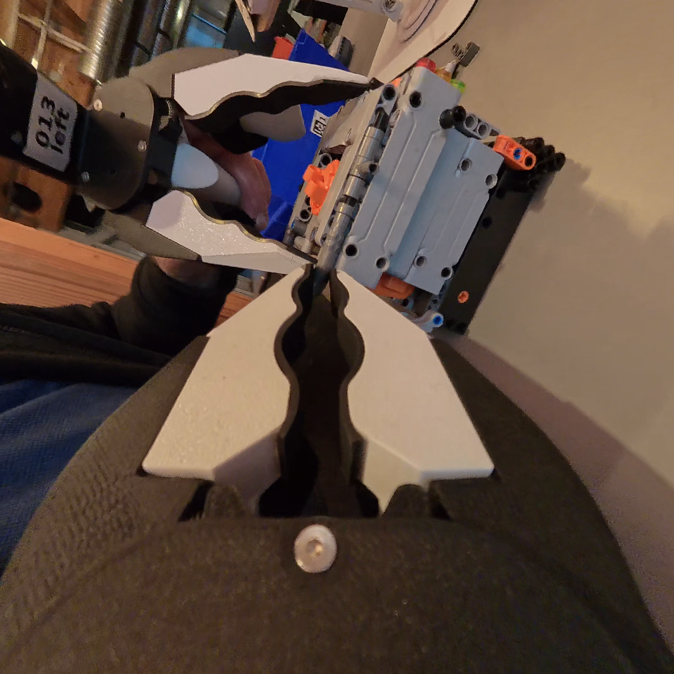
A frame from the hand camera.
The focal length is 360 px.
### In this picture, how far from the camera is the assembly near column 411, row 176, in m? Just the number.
0.149

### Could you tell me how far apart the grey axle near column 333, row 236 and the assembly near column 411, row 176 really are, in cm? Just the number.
4.3

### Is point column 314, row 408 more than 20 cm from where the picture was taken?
yes

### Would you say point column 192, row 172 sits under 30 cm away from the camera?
yes

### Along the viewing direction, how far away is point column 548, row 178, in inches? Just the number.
7.2

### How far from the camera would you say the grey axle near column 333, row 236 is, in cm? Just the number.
15.0

